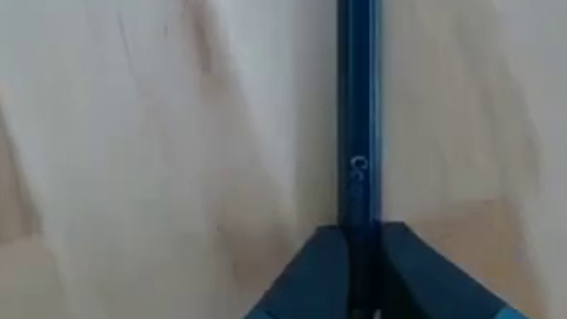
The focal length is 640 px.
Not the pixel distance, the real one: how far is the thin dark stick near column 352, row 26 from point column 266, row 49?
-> 14 mm
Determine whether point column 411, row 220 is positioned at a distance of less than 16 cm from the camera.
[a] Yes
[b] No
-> a
